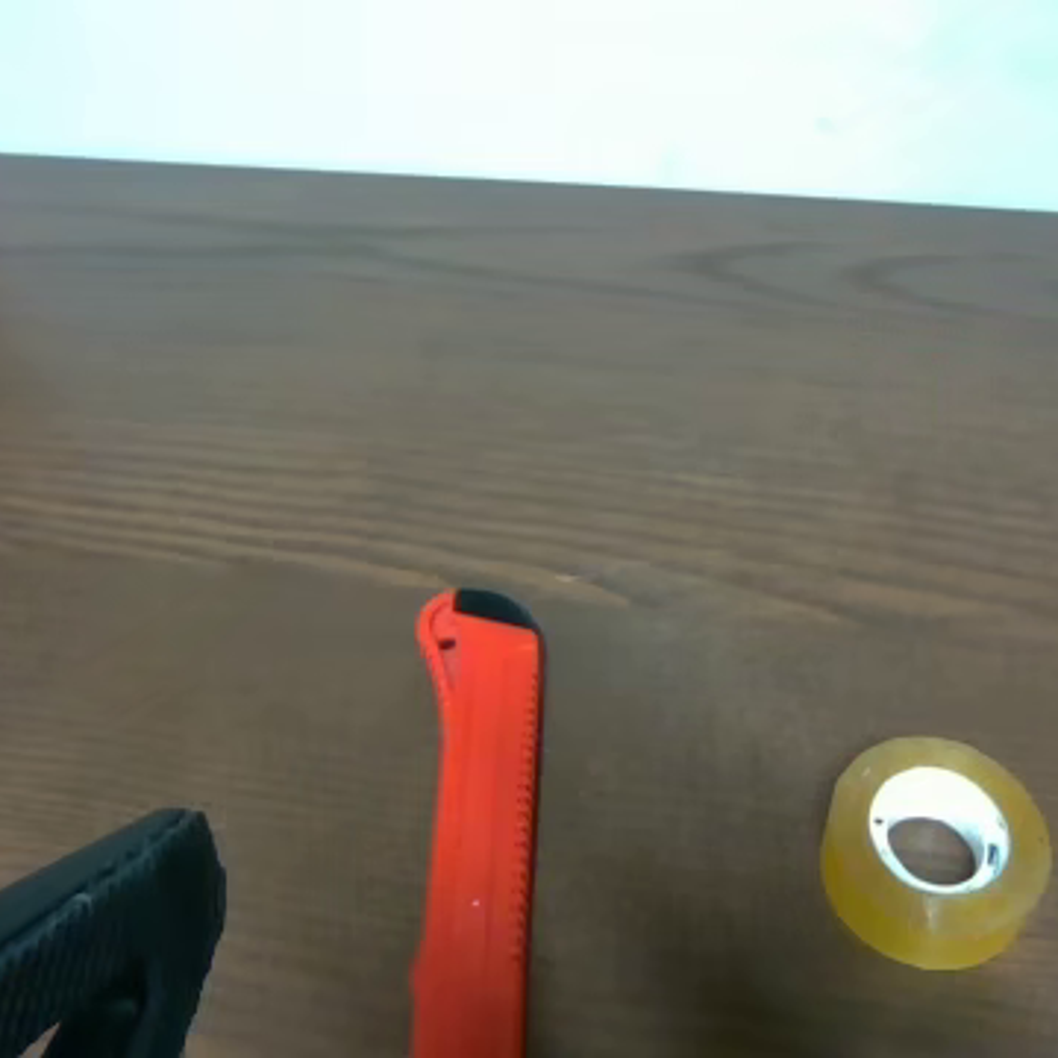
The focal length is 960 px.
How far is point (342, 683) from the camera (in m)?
0.291
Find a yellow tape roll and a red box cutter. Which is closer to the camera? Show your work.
Yellow tape roll: pixel (938, 927), depth: about 22.2 cm
Red box cutter: pixel (483, 645), depth: about 28.1 cm
Compare the depths: 22.2 < 28.1
Answer: yellow tape roll
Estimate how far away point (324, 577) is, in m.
0.325
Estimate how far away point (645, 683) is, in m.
0.293
